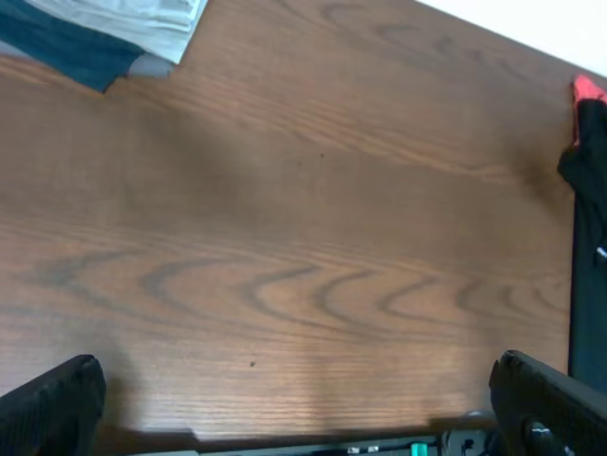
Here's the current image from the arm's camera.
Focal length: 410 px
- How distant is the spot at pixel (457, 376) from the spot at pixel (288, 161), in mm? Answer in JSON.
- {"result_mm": 385}
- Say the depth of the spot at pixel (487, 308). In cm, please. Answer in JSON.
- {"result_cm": 63.9}
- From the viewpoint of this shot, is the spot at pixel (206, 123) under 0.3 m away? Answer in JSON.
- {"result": false}
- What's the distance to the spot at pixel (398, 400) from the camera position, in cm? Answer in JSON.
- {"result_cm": 53.6}
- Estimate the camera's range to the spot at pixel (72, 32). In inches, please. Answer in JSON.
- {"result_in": 18.0}
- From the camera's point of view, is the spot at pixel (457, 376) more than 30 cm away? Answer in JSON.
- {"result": true}
